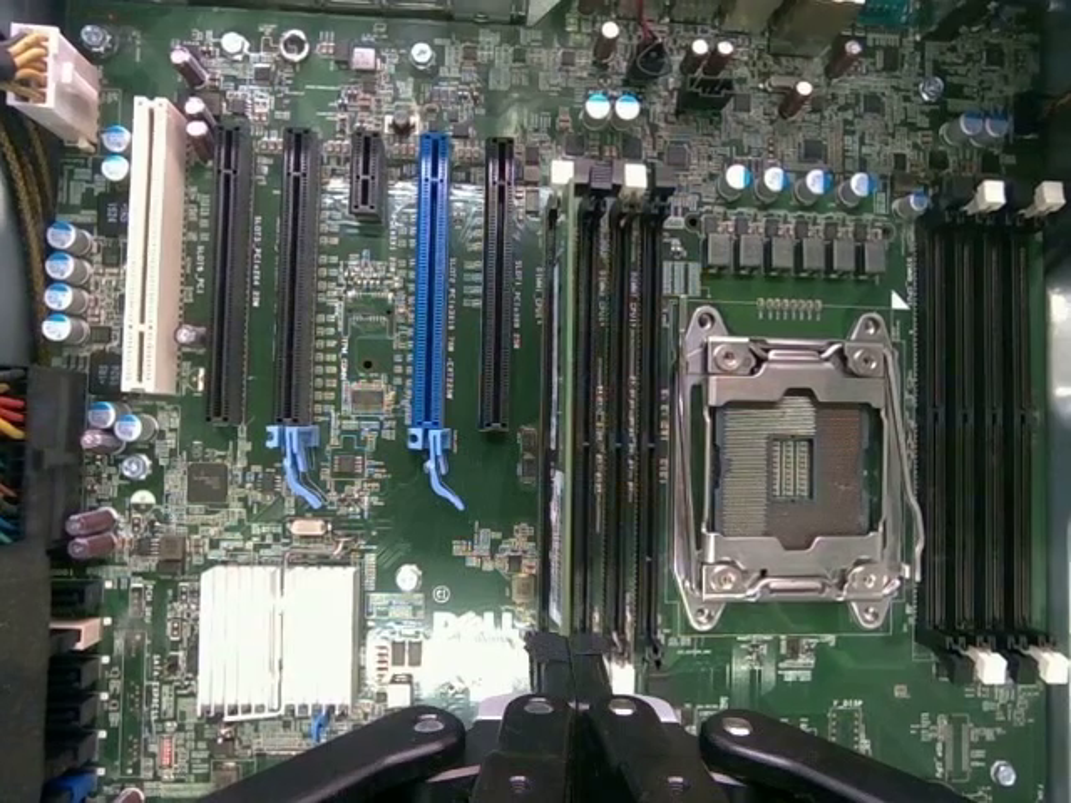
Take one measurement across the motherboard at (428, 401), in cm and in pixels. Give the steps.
Real size ≈ 30.5 cm
Endpoints: (91, 401), (1038, 401)
Apparent size = 1038 − 91 = 947 px
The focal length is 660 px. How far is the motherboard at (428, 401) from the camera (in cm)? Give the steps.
Distance = focal length × real size / apparent size = 660 × 30.5 / 947 = 21.3 cm
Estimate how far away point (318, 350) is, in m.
0.207
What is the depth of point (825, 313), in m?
0.218
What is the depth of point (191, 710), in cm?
19.9
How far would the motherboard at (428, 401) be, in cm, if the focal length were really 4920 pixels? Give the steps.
Distance = focal length × real size / apparent size = 4920 × 30.5 / 947 = 158.5 cm
